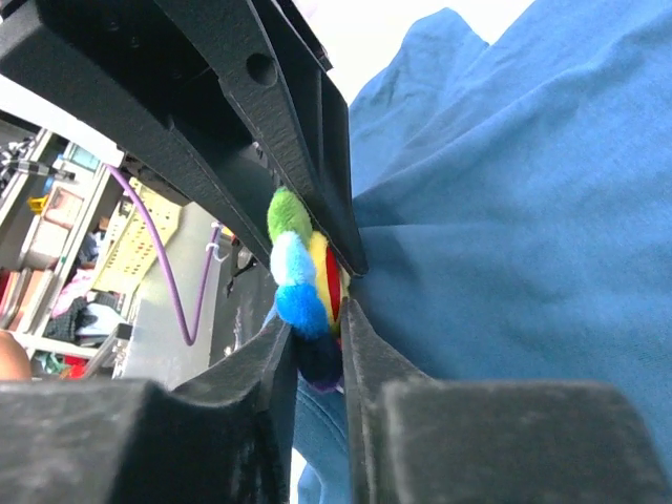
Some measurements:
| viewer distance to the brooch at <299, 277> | 0.124 meters |
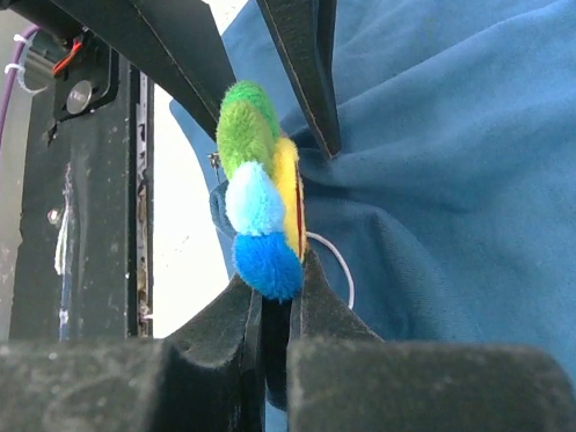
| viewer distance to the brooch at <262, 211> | 0.093 meters |
